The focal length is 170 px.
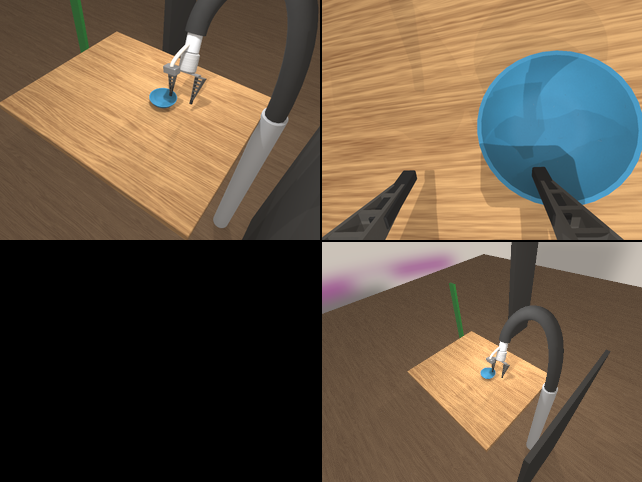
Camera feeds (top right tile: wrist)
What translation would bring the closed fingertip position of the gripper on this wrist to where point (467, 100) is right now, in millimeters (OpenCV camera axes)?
(-8, -55, 35)

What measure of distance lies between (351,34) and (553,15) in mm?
210

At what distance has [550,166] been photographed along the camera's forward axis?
12.6 cm

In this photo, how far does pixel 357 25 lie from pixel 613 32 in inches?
9.82

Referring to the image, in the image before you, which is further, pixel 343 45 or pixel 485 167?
pixel 343 45

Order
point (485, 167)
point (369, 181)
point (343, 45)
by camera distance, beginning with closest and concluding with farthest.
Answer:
point (485, 167) → point (369, 181) → point (343, 45)

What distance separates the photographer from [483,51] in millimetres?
152

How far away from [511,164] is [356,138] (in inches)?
6.22

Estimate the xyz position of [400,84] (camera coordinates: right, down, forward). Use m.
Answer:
(-0.081, -0.036, 0.166)

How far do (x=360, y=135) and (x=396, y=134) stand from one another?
41 millimetres

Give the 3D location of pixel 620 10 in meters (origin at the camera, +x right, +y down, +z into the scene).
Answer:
(0.110, -0.087, 0.133)

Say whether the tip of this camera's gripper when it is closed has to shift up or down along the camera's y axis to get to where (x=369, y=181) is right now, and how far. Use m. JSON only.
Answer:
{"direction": "down", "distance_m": 0.023}

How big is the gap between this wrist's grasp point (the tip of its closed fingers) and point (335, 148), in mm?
159

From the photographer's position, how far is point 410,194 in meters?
0.15

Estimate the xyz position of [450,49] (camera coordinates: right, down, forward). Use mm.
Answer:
(-30, -67, 159)

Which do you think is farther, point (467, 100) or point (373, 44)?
point (373, 44)

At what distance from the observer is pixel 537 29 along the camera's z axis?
0.474 feet

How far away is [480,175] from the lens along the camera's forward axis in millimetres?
142

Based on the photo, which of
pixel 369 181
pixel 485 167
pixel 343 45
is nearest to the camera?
pixel 485 167

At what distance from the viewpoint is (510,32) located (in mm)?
149

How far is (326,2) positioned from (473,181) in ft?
0.87

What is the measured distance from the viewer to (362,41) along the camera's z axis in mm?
181

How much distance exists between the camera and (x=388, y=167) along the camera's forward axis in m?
0.16

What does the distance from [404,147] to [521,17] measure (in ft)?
0.53

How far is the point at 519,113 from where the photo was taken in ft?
0.45

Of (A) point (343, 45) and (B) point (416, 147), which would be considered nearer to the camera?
(B) point (416, 147)
